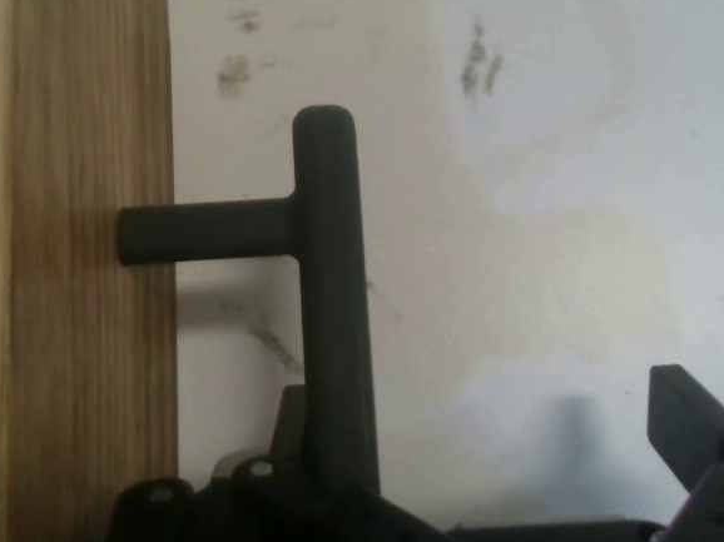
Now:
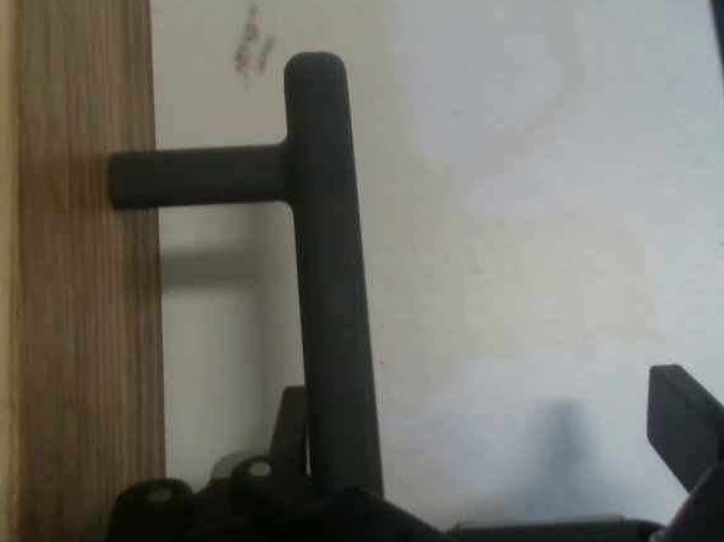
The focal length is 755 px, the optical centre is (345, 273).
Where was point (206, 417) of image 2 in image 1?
[447, 444]
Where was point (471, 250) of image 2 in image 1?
[717, 277]
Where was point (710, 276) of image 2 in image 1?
out of view
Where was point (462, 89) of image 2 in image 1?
[700, 108]
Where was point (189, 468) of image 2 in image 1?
[434, 496]
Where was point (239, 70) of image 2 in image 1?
[467, 91]
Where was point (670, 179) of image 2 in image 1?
out of view
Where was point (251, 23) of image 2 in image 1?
[476, 42]
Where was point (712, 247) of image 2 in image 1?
out of view
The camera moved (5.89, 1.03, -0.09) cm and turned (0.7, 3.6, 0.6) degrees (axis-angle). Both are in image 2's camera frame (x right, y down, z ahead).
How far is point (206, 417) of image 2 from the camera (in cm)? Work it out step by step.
Same point in image 1: (447, 444)
Lens distortion: small
Corrected for the turn = (447, 444) rotated by (-0.7, -3.6, -0.6) degrees = (401, 452)
Disparity in x = 401 − 206 = 195 px
Pixels from centre = 401 − 345 = 56 px
Depth = (focal length × move right − pixels from centre × move ahead) / disparity = (755 × 5.89 − 56 × (-0.09)) / 195 = (4446.95 − (-5.04)) / 195 = 4451.99 / 195 = 22.8 cm
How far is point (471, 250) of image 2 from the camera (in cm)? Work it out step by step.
Same point in image 1: (717, 277)
Lens distortion: small
Corrected for the turn = (717, 277) rotated by (-0.7, -3.6, -0.6) degrees = (660, 282)
Disparity in x = 660 − 471 = 189 px
Pixels from centre = 660 − 345 = 315 px
Depth = (focal length × move right − pixels from centre × move ahead) / disparity = (755 × 5.89 − 315 × (-0.09)) / 189 = (4446.95 − (-28.35)) / 189 = 4475.3 / 189 = 23.7 cm
